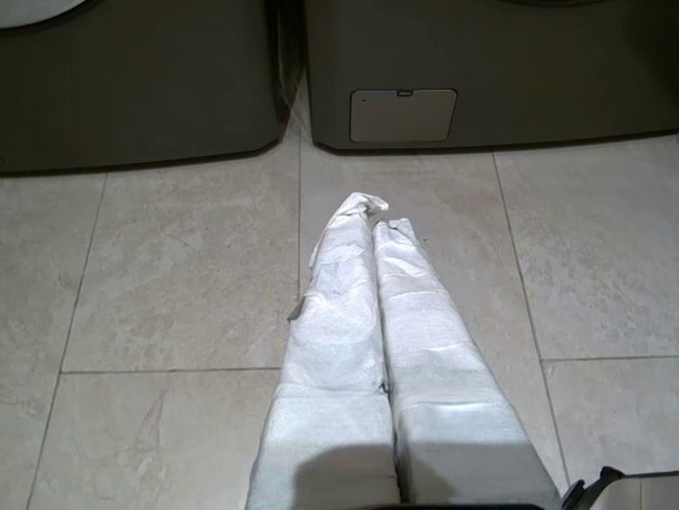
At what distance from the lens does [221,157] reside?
3.238 feet

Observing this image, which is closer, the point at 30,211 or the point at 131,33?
the point at 131,33

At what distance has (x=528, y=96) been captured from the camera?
887 mm

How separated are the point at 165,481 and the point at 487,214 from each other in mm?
622

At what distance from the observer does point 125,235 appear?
89.5cm

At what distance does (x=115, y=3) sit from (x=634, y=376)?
2.771 ft

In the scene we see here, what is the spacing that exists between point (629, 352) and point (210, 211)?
26.16 inches

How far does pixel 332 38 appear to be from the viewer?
0.79m

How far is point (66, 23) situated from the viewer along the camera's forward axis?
28.14 inches

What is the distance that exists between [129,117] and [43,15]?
19.4 centimetres

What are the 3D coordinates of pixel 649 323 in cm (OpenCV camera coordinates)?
(44.4, 9.8, 81.9)

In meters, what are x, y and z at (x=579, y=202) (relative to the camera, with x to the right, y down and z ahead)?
(0.393, -0.087, 0.937)

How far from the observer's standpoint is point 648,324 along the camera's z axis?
0.82m

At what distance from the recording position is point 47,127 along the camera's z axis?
33.65 inches

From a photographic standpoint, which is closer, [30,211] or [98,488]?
[98,488]

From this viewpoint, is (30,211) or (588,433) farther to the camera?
(30,211)

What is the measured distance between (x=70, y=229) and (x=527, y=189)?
75.8 cm

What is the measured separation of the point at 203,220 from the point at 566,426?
616 millimetres

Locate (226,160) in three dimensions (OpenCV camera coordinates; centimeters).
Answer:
(-20.1, -16.7, 98.3)

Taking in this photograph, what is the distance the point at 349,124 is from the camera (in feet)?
3.02

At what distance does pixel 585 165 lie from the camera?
38.63 inches
